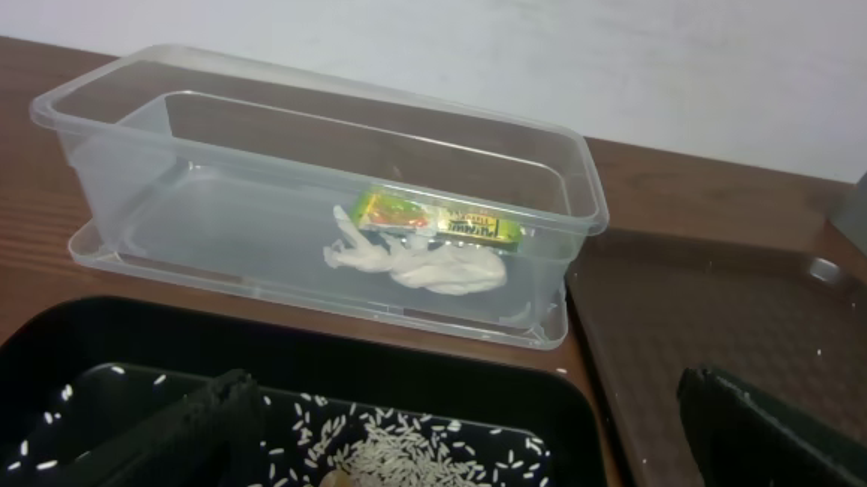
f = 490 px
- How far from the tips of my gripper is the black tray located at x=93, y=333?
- The fingertips are 23.1 cm from the black tray located at x=93, y=333.
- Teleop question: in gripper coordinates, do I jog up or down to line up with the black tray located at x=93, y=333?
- For pointing at the black tray located at x=93, y=333, the required vertical shift in the end effector's frame is down.
